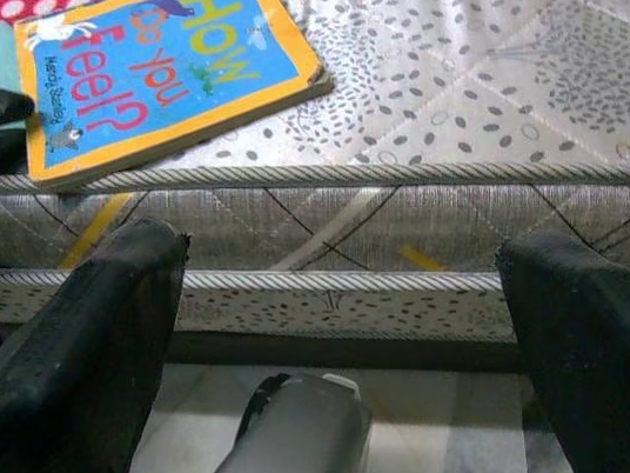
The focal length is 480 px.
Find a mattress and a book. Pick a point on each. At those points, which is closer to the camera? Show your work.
Mattress: at (502, 105), depth ≈ 27.1 cm
Book: at (139, 73), depth ≈ 31.2 cm
Comparison: 27.1 < 31.2
Answer: mattress
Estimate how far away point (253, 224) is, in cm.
27.4
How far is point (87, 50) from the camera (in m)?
0.33
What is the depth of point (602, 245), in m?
0.25
